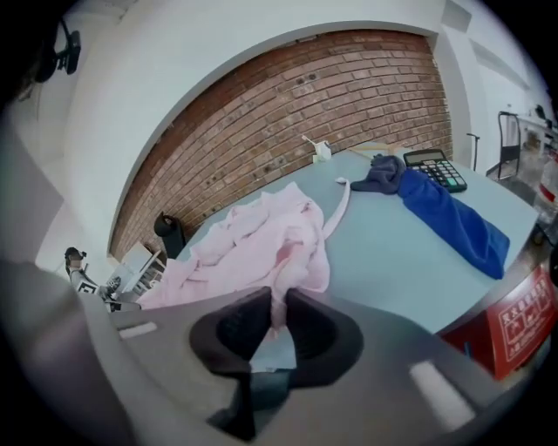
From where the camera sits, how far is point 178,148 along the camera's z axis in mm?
666

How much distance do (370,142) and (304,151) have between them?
1.264 feet

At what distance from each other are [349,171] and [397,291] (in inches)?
16.21

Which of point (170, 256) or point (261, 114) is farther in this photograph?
point (170, 256)

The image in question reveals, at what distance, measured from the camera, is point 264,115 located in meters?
0.585

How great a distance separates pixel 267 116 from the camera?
1.928 ft

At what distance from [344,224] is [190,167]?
0.969 meters

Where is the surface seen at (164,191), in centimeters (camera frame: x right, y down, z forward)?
(-94.6, -25.8, 83.5)

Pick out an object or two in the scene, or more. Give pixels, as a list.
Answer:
- robe (261, 235)

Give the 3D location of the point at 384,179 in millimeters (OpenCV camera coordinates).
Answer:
(214, -91, 227)

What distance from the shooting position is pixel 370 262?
16.3 cm

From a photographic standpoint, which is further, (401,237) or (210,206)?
(210,206)

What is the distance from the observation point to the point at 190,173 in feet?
2.514

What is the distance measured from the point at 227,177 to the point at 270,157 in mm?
309

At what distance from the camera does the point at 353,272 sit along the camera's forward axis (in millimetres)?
166

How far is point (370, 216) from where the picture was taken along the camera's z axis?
0.739 feet

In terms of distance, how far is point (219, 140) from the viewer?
65.7 centimetres

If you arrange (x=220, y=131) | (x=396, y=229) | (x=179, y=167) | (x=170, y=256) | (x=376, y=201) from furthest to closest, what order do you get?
(x=170, y=256) > (x=179, y=167) > (x=220, y=131) > (x=376, y=201) > (x=396, y=229)
